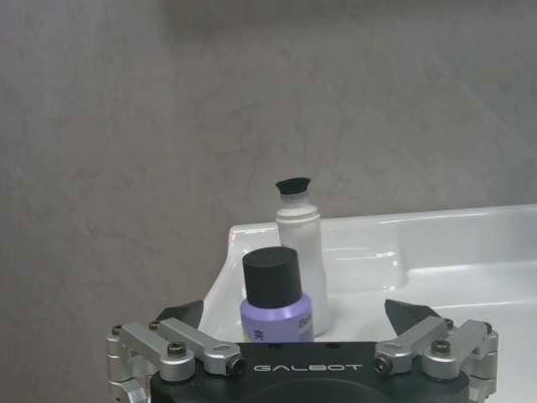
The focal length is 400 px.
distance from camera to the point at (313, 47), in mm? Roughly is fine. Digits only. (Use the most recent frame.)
478
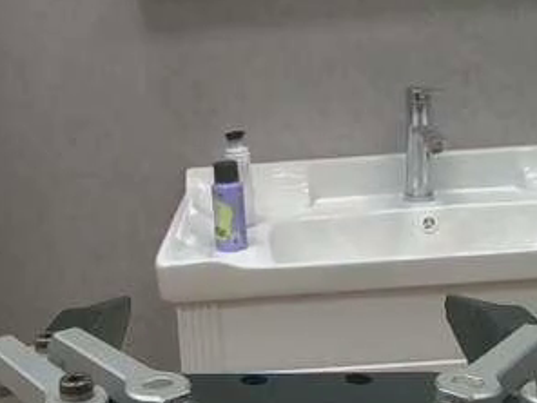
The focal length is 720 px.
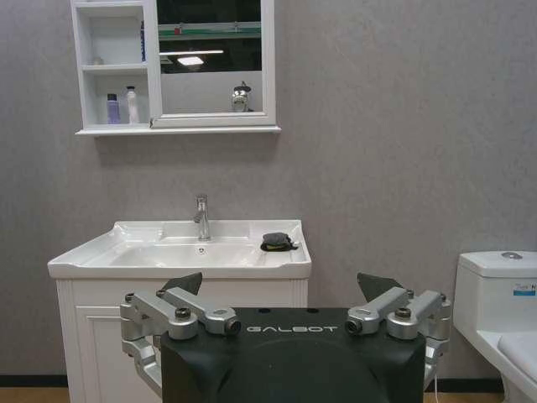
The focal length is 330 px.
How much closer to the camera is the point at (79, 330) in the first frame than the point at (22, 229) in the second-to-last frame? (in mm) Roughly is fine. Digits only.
685
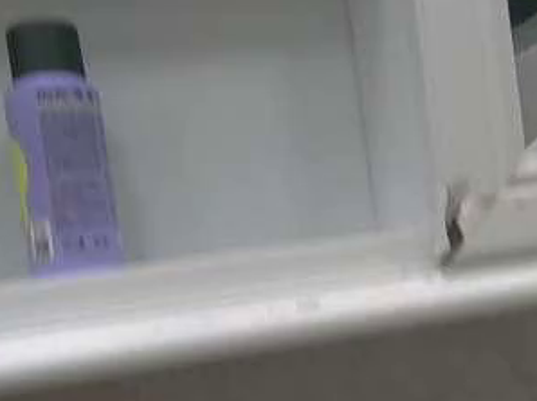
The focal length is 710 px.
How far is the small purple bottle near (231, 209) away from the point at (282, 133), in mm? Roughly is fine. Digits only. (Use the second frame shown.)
319
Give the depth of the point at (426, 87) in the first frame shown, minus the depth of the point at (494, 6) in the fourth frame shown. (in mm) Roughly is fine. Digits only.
134
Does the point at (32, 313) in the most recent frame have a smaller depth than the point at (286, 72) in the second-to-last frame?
yes
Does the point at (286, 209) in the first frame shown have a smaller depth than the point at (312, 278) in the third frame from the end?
yes
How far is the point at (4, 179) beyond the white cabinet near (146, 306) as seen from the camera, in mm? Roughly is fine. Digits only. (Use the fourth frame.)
92
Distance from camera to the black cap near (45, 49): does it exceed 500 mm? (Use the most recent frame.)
no
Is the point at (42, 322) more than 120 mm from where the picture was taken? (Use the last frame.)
yes
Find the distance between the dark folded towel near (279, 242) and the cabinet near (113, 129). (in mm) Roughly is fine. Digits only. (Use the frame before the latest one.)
759
